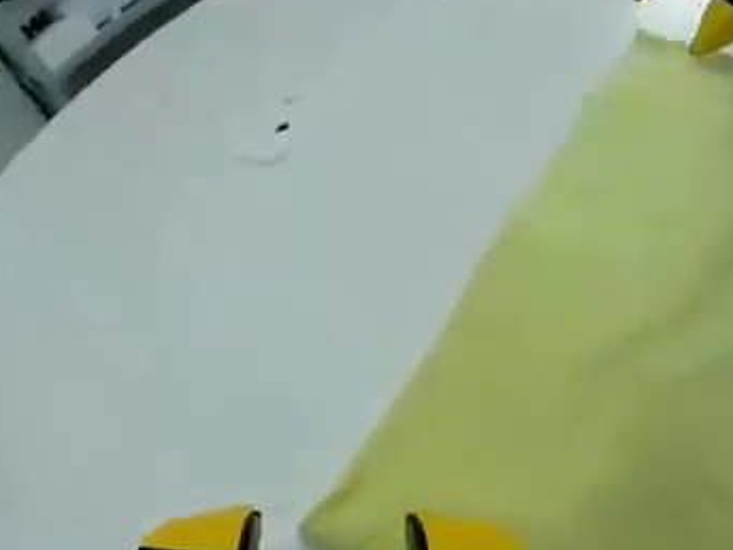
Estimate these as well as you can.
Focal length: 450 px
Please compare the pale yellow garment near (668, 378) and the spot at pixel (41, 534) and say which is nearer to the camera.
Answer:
the pale yellow garment near (668, 378)
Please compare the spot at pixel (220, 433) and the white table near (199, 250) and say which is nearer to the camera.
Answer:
the spot at pixel (220, 433)
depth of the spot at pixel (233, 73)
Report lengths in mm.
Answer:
around 391 mm
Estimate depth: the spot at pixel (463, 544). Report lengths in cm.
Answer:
around 8.6 cm
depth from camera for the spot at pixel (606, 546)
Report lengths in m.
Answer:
around 0.103 m
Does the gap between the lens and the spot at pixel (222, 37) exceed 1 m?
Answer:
no
